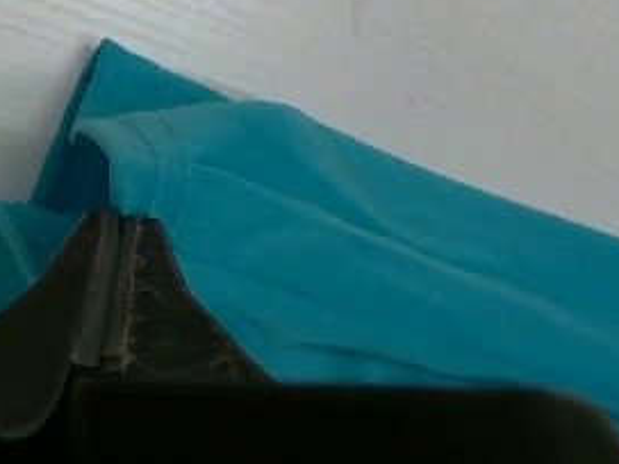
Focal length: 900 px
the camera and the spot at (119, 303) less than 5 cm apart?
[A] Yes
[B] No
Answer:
B
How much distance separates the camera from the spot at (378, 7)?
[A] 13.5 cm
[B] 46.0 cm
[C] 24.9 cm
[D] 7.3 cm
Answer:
C
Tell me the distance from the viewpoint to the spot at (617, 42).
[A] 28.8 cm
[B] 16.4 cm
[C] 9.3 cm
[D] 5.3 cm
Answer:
A
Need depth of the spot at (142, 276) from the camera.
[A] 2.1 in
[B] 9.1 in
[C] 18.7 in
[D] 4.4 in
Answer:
D
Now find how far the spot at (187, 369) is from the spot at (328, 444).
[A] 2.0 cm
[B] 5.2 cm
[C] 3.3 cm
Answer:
B
